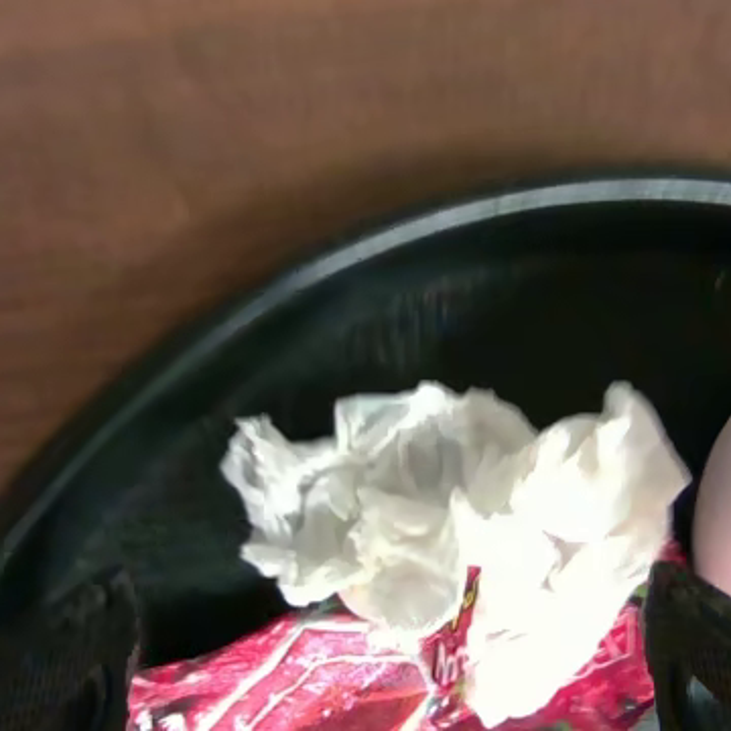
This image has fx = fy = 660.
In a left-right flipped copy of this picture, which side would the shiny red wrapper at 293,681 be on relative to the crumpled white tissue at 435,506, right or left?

Right.

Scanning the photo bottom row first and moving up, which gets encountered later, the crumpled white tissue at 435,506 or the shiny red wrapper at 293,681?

The crumpled white tissue.

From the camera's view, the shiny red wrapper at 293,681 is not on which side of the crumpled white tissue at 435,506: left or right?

Right.

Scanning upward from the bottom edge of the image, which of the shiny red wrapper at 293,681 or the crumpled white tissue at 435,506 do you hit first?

The shiny red wrapper.

